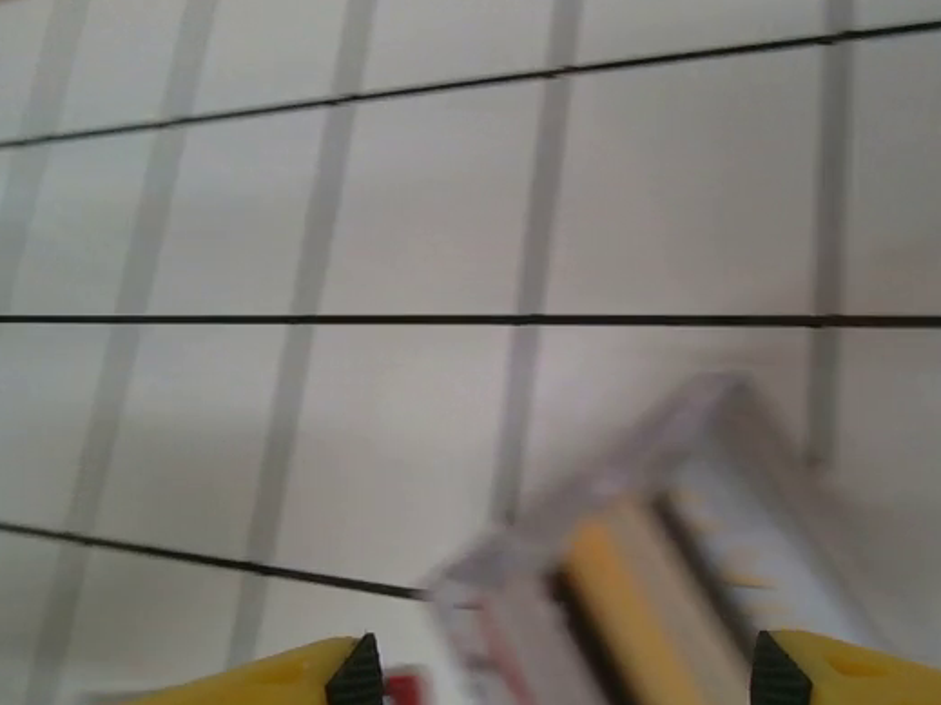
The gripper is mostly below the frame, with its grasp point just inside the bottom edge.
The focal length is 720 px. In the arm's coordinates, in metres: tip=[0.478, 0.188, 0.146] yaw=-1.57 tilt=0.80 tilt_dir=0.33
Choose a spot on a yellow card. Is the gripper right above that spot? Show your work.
Yellow card: at (646, 666)
Where the gripper would land: (668, 648)
Gap right in the picture ≈ -0.006 m
Gap up in the picture ≈ -0.004 m
Picture right, in the arm's axes = (cos(yaw), sin(yaw)) = (cos(-1.57), sin(-1.57)) = (0.001, -1.000)
Picture up, in the arm's axes = (-sin(yaw), cos(yaw)) = (1.000, 0.001)
Move = gap right * picture right + gap up * picture up = -0.006 * (0.001, -1.000) + (-0.004) * (1.000, 0.001) = (-0.004, 0.006) m
Target = tip + move = (0.478, 0.188) + (-0.004, 0.006) = (0.474, 0.194) m
Distance to move = sqrt((-0.004)^2 + 0.006^2) = 0.007 m
Lined up (within 0.02 m)? 0.007 < 0.02, so yes
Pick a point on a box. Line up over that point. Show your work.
Box: at (666, 582)
Where the gripper would land: (668, 648)
Gap right in the picture ≈ 0.001 m
Gap up in the picture ≈ 0.014 m
Picture right, in the arm's axes = (cos(yaw), sin(yaw)) = (cos(-1.57), sin(-1.57)) = (0.001, -1.000)
Picture up, in the arm's axes = (-sin(yaw), cos(yaw)) = (1.000, 0.001)
Move = gap right * picture right + gap up * picture up = 0.001 * (0.001, -1.000) + 0.014 * (1.000, 0.001) = (0.014, -0.001) m
Target = tip + move = (0.478, 0.188) + (0.014, -0.001) = (0.492, 0.187) m
Distance to move = sqrt(0.014^2 + (-0.001)^2) = 0.014 m
Lined up to begin with (within 0.02 m)? 0.014 < 0.02, so yes
